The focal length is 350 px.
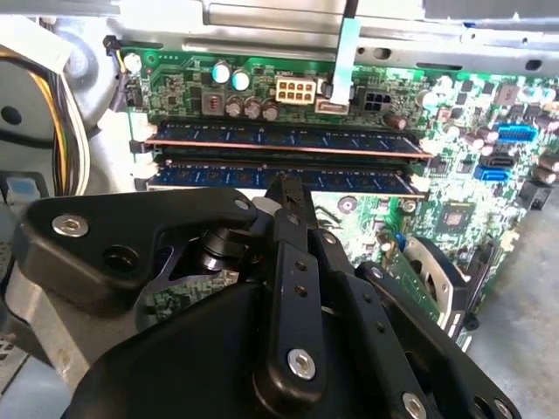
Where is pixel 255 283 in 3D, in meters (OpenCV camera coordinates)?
(-0.006, 0.019, 0.089)

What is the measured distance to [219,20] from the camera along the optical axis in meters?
0.17

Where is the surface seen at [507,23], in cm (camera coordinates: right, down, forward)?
(8.4, -6.8, 12.6)

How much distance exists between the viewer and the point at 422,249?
190 mm

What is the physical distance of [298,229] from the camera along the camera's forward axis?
0.372 ft

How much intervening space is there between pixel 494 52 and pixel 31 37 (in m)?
0.22

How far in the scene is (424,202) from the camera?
0.706 ft

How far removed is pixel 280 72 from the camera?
0.17m

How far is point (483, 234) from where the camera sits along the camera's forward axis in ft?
0.76

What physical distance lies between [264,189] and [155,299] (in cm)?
13.0

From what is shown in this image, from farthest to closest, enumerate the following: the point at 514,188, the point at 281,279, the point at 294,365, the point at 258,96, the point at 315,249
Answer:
the point at 514,188 → the point at 258,96 → the point at 315,249 → the point at 281,279 → the point at 294,365

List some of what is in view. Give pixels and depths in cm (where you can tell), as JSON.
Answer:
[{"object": "motherboard", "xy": [384, 96], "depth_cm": 17.3}, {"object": "blue cable", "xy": [345, 52]}, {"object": "yellow wires", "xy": [60, 131]}]

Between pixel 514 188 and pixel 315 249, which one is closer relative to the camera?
pixel 315 249

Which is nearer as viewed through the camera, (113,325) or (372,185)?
(113,325)

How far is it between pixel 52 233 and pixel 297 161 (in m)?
0.14

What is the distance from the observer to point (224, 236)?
0.10 meters

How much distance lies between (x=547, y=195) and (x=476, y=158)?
0.168 feet

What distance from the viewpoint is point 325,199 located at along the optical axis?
21.0 cm
